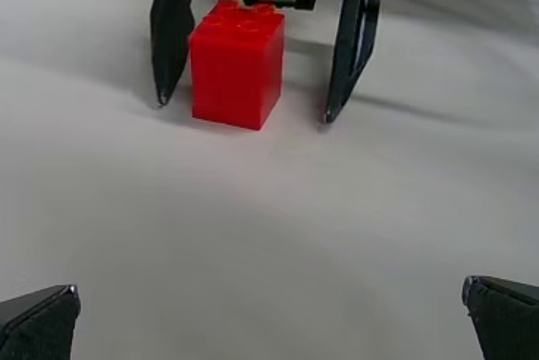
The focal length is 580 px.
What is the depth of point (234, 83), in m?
0.229
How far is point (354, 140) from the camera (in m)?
0.238
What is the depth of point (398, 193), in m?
0.215
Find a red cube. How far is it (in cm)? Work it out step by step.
Location: (237, 46)
Edge pixels: (231, 124), (239, 7)
Apparent span = sqrt((239 - 231)^2 + (124 - 7)^2) = 117 px
Real span ≈ 4.6 cm
Distance = focal length * real span / apparent span = 580 * 4.6 / 117 = 22.8 cm
